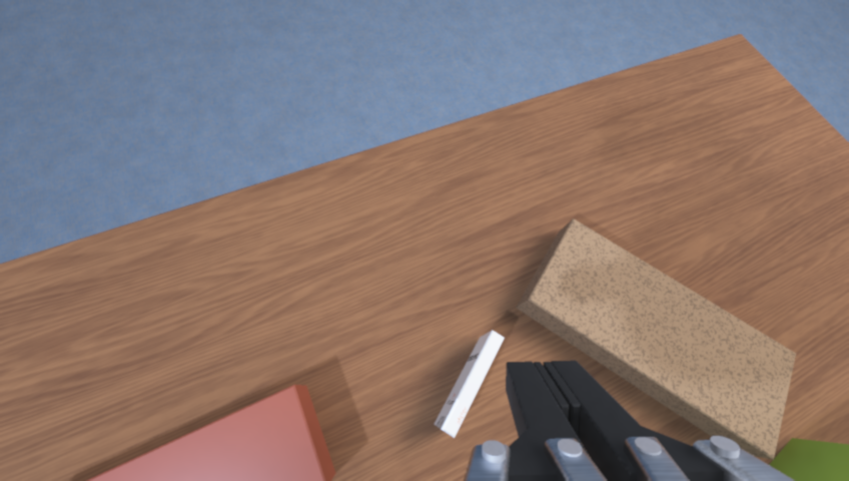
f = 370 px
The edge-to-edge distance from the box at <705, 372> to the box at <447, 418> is 30 mm.
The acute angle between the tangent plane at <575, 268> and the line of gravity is 90°.
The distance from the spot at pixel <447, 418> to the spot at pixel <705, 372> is 155 mm.
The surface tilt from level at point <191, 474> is 0°.
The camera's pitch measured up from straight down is 23°.
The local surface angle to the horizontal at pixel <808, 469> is 90°.
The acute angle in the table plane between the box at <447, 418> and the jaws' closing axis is 58°.
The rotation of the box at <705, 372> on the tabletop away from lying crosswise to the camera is 34°.
